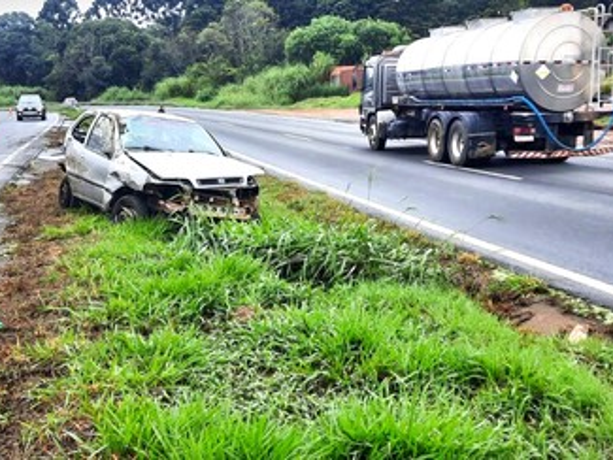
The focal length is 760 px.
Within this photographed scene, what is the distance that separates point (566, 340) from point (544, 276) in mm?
1712

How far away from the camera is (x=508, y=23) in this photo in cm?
1446

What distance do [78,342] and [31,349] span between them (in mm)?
263

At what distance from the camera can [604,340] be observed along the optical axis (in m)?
4.74

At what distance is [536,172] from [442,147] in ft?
7.88

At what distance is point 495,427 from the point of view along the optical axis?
134 inches

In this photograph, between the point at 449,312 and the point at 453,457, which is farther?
the point at 449,312

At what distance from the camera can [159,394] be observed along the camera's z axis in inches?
145

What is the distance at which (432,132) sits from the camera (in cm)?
1604

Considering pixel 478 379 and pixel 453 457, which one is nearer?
pixel 453 457

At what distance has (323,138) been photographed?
77.0 feet

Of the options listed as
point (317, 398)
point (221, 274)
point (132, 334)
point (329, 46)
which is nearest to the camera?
point (317, 398)

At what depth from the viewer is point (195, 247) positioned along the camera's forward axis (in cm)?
637

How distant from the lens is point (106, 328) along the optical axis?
463 centimetres

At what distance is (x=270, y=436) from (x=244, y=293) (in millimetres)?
2172

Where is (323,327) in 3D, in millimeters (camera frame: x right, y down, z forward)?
(96, 563, 4397)

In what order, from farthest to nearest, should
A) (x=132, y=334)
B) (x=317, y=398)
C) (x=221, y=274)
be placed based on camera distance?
(x=221, y=274) → (x=132, y=334) → (x=317, y=398)

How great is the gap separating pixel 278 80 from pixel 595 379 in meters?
58.5

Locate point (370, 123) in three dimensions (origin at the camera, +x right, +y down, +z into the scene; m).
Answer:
(1.61, -2.69, 19.23)

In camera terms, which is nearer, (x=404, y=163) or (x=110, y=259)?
(x=110, y=259)

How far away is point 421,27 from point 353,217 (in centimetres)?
6600

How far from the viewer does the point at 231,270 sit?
5.52 metres

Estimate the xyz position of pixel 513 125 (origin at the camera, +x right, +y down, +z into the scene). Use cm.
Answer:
(384, -194, 1427)
